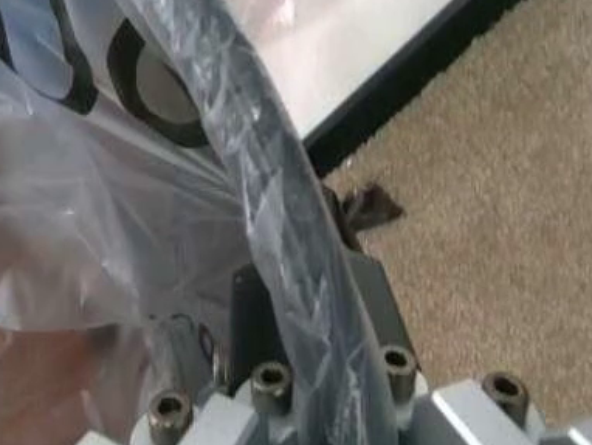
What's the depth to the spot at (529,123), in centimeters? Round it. 46cm
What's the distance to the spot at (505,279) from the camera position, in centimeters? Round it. 43cm
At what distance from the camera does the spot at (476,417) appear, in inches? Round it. 3in
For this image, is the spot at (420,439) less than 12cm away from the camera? yep
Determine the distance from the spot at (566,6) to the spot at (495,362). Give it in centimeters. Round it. 25cm
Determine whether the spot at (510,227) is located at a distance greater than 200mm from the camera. yep
